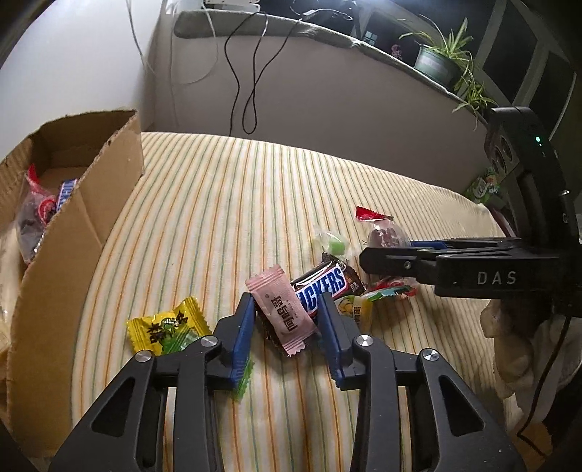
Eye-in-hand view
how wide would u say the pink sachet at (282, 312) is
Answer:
20 millimeters
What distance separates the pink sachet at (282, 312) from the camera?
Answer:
113 millimeters
